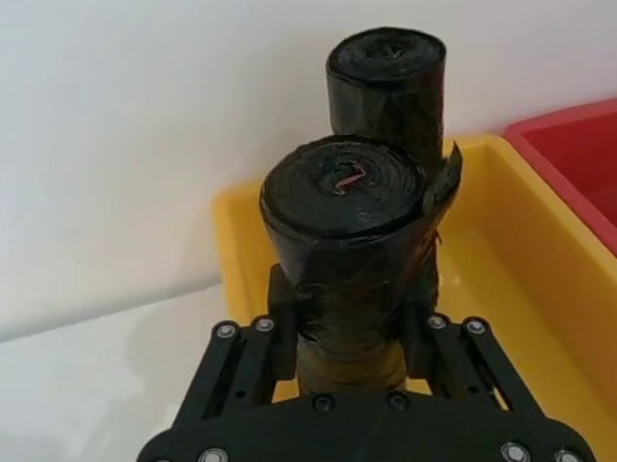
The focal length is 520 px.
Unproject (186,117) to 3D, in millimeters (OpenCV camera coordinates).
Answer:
(-64, -60, 275)

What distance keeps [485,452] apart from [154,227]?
257 mm

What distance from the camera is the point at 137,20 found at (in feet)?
0.776

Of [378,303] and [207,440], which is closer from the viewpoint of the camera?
[207,440]

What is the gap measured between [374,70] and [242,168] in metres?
0.129

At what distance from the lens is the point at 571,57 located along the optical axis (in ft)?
1.026

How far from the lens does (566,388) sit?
27.3 centimetres

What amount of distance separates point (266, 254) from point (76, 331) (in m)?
0.135

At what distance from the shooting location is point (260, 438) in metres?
0.106

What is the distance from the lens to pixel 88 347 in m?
0.328

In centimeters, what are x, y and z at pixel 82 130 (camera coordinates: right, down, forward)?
(-11.2, -5.0, 26.4)

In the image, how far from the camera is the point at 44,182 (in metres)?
0.278

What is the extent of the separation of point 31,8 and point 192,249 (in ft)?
0.534

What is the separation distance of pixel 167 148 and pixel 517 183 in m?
0.201

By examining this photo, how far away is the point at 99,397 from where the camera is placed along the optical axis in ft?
0.986

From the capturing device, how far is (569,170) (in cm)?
35.8

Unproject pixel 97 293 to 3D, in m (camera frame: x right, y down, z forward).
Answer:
(-0.135, 0.040, 0.340)

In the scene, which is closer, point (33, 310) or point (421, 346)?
point (421, 346)

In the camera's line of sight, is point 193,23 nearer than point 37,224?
Yes

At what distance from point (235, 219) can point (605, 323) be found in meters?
0.203

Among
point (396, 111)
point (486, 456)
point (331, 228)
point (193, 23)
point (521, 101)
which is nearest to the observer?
point (486, 456)

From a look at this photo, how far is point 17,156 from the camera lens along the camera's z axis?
0.264m

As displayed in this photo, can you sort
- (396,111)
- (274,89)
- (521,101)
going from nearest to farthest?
(396,111)
(274,89)
(521,101)
